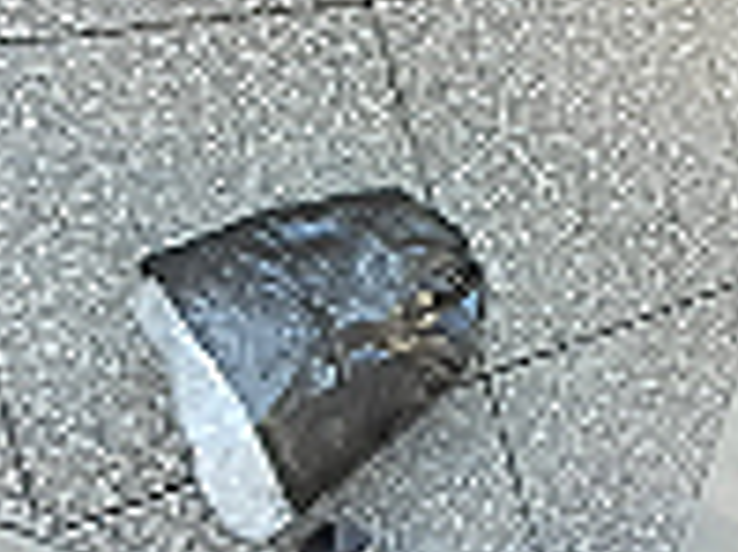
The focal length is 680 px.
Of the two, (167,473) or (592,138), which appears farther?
(592,138)

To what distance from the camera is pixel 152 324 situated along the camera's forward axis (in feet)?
2.488

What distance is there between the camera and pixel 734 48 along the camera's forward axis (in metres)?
1.158

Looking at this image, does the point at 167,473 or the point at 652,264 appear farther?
the point at 652,264

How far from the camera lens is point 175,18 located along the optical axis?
0.905 metres

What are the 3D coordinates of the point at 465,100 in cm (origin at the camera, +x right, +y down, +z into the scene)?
(14.6, -26.2, 100.1)

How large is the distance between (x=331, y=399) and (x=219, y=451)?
122 mm

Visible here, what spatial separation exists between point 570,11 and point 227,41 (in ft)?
1.807

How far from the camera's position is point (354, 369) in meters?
0.733

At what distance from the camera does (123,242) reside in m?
0.841

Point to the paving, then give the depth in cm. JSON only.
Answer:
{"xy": [592, 152], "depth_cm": 104.3}

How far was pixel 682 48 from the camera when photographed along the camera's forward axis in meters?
1.127

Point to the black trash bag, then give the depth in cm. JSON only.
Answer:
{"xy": [339, 302], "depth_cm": 74.4}

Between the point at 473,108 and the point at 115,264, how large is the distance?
0.532 meters

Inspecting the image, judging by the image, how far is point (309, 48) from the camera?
0.951m

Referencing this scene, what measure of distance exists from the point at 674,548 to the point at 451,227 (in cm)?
61.7

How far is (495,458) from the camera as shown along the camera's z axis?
3.014ft

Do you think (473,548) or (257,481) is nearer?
(257,481)

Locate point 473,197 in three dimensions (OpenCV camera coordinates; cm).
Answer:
(15.4, -11.5, 97.8)
